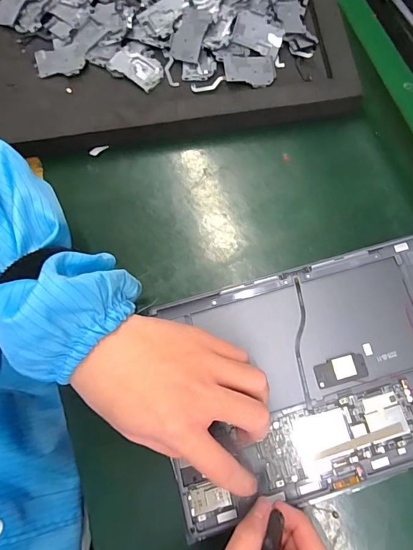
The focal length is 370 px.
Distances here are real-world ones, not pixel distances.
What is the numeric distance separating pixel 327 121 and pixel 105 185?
0.750 feet

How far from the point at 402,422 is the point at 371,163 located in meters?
0.239

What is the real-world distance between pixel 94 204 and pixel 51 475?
0.240m

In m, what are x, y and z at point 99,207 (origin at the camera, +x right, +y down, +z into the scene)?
(-0.096, -0.065, 0.370)

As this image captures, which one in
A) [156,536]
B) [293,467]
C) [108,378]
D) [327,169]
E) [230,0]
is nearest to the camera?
[108,378]

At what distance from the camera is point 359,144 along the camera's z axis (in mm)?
348

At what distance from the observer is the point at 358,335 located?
28.1 cm

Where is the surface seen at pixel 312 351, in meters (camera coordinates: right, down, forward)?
(0.086, 0.060, 0.282)

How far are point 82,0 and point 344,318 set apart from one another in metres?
0.420

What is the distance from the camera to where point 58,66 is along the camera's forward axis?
1.311ft

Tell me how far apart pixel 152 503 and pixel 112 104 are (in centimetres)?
35.6

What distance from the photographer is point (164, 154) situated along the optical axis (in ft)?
1.245

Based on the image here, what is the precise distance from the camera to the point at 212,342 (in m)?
0.250

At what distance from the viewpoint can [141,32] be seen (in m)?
0.391

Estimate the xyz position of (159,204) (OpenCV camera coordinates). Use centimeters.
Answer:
(-4.0, -6.7, 36.2)

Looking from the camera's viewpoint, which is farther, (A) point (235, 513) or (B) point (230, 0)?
(B) point (230, 0)

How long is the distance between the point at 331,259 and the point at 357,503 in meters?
0.194

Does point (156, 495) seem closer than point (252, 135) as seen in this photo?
Yes

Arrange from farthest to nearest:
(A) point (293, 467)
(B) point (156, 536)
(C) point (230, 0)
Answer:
(C) point (230, 0)
(B) point (156, 536)
(A) point (293, 467)

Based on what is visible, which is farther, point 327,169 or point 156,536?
point 327,169

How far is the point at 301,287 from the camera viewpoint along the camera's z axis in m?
0.296

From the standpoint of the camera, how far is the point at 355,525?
10.58 inches

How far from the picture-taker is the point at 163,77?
0.389m
